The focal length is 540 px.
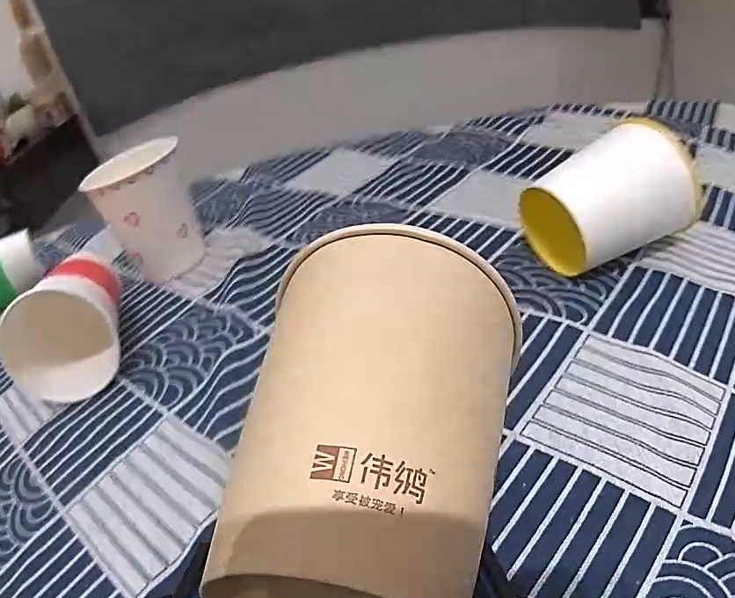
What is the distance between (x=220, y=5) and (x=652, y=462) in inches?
40.46

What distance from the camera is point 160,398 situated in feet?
0.875

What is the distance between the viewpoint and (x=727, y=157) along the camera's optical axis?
375 millimetres

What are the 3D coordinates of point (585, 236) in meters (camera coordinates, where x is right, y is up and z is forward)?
(0.106, 0.035, 0.250)

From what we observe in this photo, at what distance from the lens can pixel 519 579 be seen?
0.154 meters

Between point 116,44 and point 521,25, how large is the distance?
77.9cm

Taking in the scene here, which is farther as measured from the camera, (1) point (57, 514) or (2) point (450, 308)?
(1) point (57, 514)

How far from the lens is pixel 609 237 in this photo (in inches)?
10.05

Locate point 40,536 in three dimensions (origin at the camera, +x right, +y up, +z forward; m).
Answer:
(-0.156, -0.106, 0.204)

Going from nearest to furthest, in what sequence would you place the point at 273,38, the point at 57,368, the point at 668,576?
the point at 668,576 < the point at 57,368 < the point at 273,38

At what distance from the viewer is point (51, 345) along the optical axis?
27.8 cm

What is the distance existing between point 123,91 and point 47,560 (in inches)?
40.65

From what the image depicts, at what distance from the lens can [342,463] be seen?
0.282ft

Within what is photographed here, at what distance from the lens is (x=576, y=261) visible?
271 millimetres

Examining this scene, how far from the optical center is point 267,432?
0.318ft

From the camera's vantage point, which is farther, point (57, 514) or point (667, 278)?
point (667, 278)

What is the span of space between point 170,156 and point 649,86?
104.4cm

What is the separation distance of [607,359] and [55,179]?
1.039 m

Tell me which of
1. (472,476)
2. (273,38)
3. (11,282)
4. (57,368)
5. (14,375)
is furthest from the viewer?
(273,38)

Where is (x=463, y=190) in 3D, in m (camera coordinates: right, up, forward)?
(0.070, 0.081, 0.387)

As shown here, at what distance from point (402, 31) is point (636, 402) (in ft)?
3.043

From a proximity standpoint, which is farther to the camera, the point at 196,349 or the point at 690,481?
the point at 196,349

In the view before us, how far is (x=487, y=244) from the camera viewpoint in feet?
1.054
